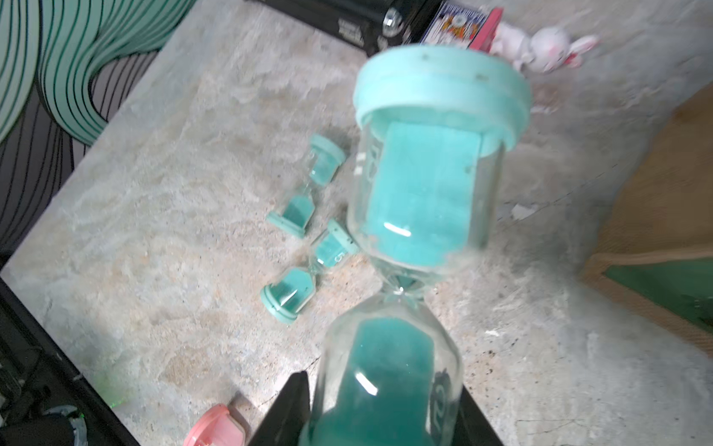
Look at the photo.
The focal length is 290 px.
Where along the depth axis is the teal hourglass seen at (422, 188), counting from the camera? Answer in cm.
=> 7.2
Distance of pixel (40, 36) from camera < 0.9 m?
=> yes
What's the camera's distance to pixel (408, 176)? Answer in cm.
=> 7.3
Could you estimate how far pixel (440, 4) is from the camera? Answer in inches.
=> 13.3
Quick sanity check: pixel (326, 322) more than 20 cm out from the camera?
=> yes
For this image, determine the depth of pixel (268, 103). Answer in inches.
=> 14.8
